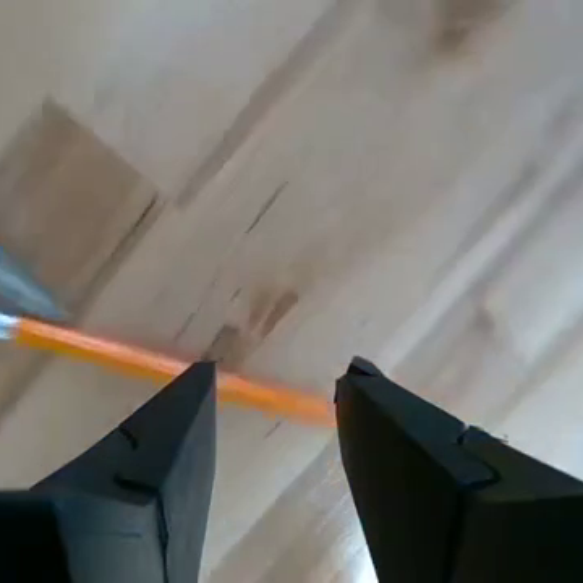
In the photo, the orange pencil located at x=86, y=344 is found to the left of the gripper.
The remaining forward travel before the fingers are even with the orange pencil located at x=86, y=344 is 34 millimeters.
